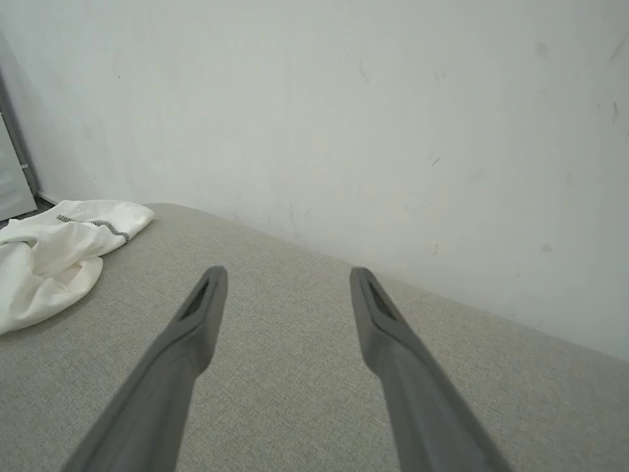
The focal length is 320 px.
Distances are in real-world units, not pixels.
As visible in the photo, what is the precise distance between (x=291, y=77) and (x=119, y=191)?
2.509 feet

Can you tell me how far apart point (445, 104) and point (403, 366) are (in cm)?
40.5

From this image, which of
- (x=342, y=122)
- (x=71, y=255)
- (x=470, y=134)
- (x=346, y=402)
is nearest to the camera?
(x=346, y=402)

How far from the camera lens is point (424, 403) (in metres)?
0.064

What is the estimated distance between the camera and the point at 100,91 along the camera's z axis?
807 mm

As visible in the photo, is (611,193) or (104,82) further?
(104,82)

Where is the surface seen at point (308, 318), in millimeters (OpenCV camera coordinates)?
(-6, 81, 315)

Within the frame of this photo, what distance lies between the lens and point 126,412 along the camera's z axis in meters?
0.058

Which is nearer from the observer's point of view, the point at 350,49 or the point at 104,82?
the point at 350,49

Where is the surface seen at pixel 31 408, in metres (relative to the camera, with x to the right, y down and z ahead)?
(-0.207, 0.127, 0.214)

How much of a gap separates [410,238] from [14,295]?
484 mm

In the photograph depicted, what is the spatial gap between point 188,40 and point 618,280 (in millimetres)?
743

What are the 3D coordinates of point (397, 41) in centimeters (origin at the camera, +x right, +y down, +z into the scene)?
(10.1, -23.9, 40.2)

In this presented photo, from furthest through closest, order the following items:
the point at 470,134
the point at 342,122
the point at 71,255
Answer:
1. the point at 342,122
2. the point at 470,134
3. the point at 71,255

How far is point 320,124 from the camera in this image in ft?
1.669

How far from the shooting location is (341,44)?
44.0cm

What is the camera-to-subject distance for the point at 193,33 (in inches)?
22.32

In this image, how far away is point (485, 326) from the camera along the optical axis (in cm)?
34.4

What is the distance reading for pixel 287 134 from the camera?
550 mm

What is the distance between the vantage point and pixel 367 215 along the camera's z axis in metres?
0.529

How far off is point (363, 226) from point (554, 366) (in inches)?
12.09

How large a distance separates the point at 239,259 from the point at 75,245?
0.188m

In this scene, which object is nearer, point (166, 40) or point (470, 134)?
point (470, 134)
